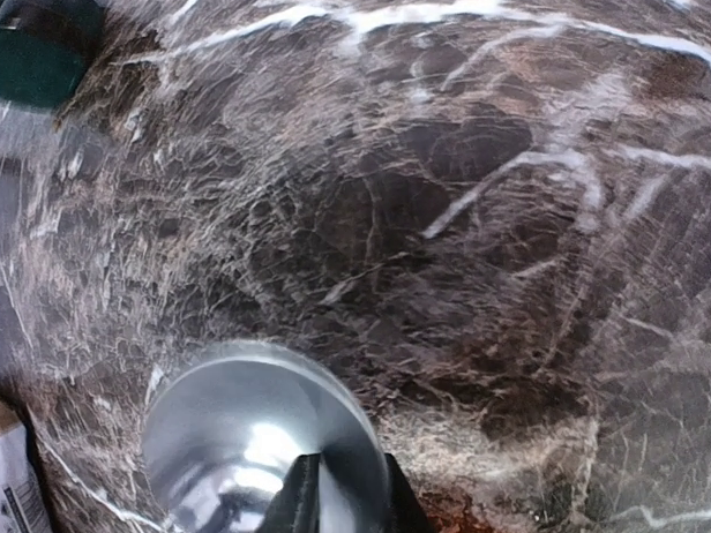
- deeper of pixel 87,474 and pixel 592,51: pixel 87,474
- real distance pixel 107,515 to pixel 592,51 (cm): 32.9
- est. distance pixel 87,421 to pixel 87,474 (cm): 4.3
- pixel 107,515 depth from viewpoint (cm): 17.7
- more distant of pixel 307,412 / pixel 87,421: pixel 87,421
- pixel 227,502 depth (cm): 9.5
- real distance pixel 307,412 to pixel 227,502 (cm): 4.0
